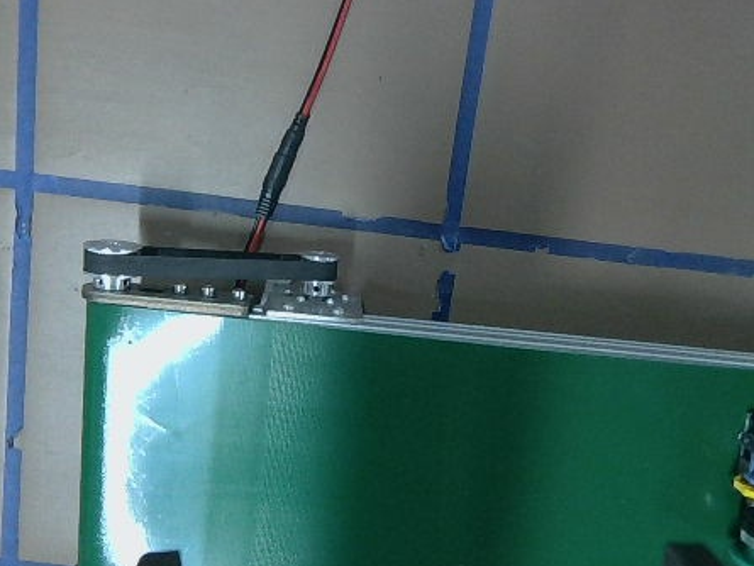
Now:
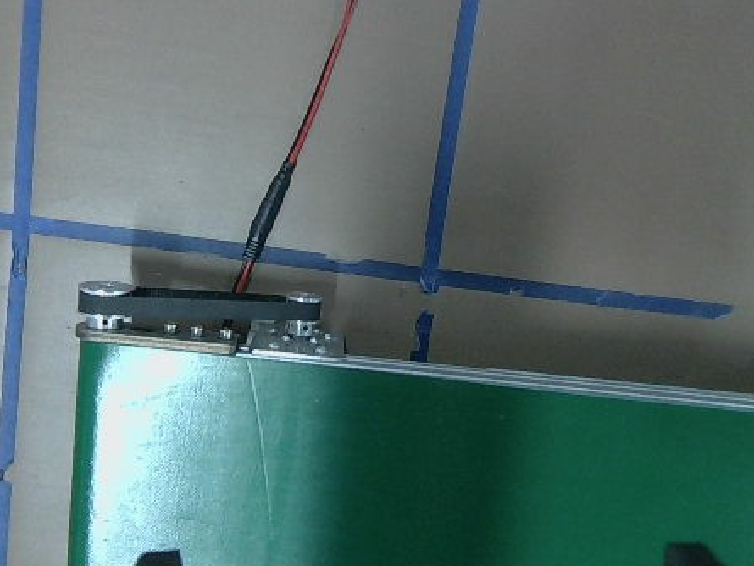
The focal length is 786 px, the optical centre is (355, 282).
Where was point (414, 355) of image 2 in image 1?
[435, 315]
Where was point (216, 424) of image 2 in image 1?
[229, 388]
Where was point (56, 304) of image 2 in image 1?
[63, 265]
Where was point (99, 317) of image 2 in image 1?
[106, 278]
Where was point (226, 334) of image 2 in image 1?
[238, 295]
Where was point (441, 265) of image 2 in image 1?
[463, 222]
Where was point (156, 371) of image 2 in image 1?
[166, 334]
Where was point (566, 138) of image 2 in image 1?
[597, 85]
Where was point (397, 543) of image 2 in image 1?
[419, 510]
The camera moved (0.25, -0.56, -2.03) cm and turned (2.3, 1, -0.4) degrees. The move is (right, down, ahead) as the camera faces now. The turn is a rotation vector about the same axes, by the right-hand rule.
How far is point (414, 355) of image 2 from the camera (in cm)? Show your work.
Match in image 1: (435, 315)
Lens distortion: small
Without the rotation = (435, 315) rotated by (-2.3, -1, 0.4) degrees = (421, 347)
Disparity in y = 347 - 355 = -8 px, too small to triangulate
Estimated depth ~ 47.4 cm
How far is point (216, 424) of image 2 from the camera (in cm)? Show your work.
Match in image 1: (229, 388)
Lens distortion: small
Without the rotation = (229, 388) rotated by (-2.3, -1, 0.4) degrees = (213, 420)
Disparity in y = 420 - 424 = -4 px, too small to triangulate
Estimated depth ~ 40.5 cm
